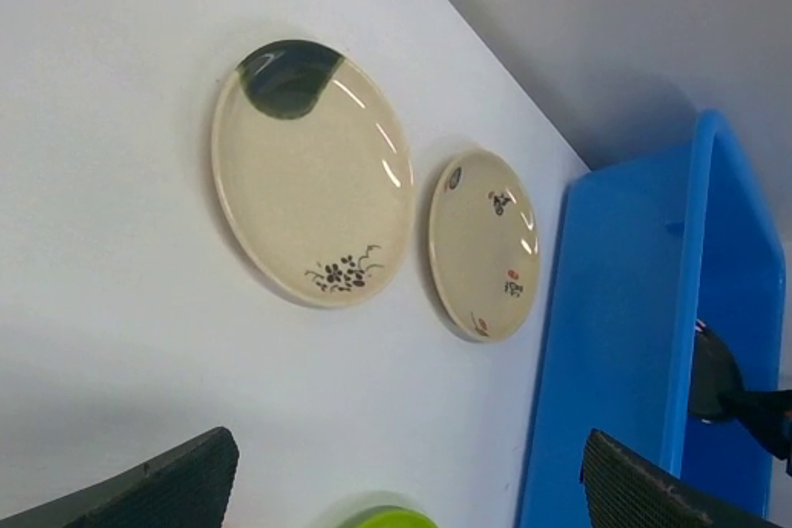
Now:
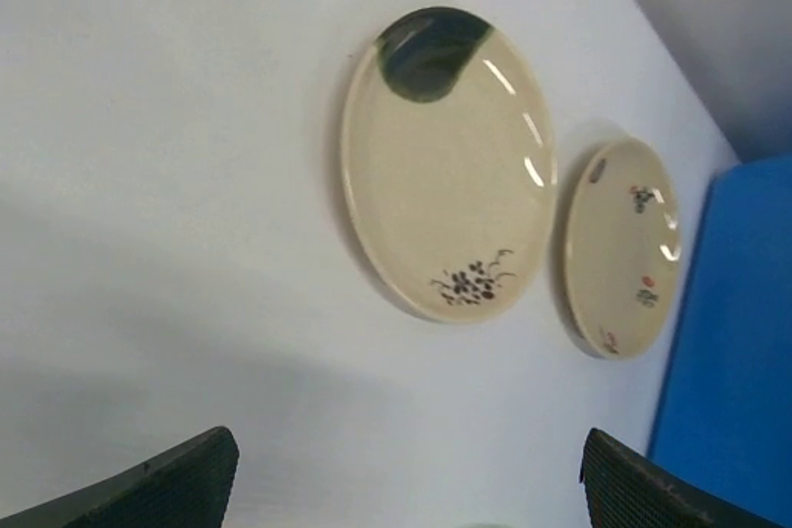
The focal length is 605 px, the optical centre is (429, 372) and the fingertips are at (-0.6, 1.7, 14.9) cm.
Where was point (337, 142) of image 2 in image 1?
[208, 154]
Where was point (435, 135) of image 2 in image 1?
[300, 147]
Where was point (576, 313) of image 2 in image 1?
[446, 302]
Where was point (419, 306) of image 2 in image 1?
[296, 292]
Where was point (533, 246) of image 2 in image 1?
[398, 240]
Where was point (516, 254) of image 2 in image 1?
[383, 248]
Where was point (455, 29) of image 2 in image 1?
[309, 58]
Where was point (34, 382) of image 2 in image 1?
out of view
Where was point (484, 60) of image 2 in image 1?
[337, 83]
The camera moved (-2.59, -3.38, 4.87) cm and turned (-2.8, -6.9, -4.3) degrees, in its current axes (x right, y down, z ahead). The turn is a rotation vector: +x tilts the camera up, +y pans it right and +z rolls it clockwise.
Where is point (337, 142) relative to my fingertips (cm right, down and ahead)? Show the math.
Match in image 1: (208, 154)
Lens distortion: small
Corrected for the turn = (208, 154) rotated by (2.8, 6.9, 4.3) degrees = (302, 115)
Shift in x = 302 − 337 = -35 px
Pixels from centre = 302 − 429 = -127 px
Depth = (focal length × move right − pixels from centre × move ahead) ÷ shift = (605 × (-2.59) − (-127) × 4.87) ÷ (-35) = (-1566.95 − (-618.49)) ÷ (-35) = -948.46 ÷ (-35) = 27.1 cm
Right of the camera = (x − centre x) × depth ÷ focal length = (337 − 429) × 27.1 ÷ 605 = -4.1 cm
Down from the camera = (y − centre y) × depth ÷ focal length = (142 − 372) × 27.1 ÷ 605 = -10.3 cm
Offset = (right, down, depth) − fingertips = (-4.1, -10.3, 27.1) − (-0.6, 1.7, 14.9) = (-3.5, -12.0, 12.2) cm
Would the fingertips close on that exact spot? no
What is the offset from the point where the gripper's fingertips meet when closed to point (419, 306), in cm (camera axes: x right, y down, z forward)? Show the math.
Match in image 1: (296, 292)
Lens distortion: small
Corrected for the turn = (296, 292) rotated by (2.8, 6.9, 4.3) degrees = (377, 256)
Shift in y = 256 − 306 = -50 px
Pixels from centre = 256 − 372 = -116 px
Depth = (focal length × move down − pixels from centre × move ahead) ÷ shift = (605 × (-3.38) − (-116) × 4.87) ÷ (-50) = (-2044.9 − (-564.92)) ÷ (-50) = -1479.98 ÷ (-50) = 29.6 cm
Right of the camera = (x − centre x) × depth ÷ focal length = (419 − 429) × 29.6 ÷ 605 = -0.5 cm
Down from the camera = (y − centre y) × depth ÷ focal length = (306 − 372) × 29.6 ÷ 605 = -3.2 cm
Offset = (right, down, depth) − fingertips = (-0.5, -3.2, 29.6) − (-0.6, 1.7, 14.9) = (0.1, -4.9, 14.7) cm
Would the fingertips close on that exact spot? no
